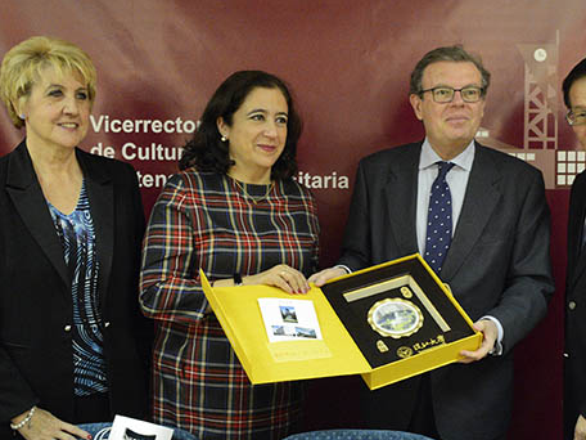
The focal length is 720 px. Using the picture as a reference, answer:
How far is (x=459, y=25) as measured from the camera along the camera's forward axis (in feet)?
9.43

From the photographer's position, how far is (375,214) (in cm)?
244

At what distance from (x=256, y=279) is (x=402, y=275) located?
17.6 inches

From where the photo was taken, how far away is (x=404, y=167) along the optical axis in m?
2.44

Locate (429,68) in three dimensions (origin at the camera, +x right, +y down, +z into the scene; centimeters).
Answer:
(46, -51, 238)

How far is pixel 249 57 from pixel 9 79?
3.17 feet

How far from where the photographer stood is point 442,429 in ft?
7.49

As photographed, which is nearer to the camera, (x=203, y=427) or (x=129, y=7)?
(x=203, y=427)

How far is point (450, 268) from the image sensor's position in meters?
2.28

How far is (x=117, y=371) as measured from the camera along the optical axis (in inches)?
95.9

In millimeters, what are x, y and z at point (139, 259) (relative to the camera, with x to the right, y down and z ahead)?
(-506, 129, 2516)

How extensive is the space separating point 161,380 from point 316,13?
60.9 inches

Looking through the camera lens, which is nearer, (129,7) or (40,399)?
(40,399)

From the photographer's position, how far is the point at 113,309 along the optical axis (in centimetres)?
242

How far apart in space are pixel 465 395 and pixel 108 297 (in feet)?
3.88

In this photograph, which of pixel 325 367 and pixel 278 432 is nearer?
pixel 325 367

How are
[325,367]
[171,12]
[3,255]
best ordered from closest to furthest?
[325,367] < [3,255] < [171,12]

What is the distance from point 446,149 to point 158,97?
1287 mm

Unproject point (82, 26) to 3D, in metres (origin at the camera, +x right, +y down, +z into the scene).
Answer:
(-0.84, -0.78, 3.03)

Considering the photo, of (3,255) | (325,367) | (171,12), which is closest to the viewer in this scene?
(325,367)

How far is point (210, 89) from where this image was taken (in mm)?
3037

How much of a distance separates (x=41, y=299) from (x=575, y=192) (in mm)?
1735

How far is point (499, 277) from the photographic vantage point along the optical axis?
2296mm
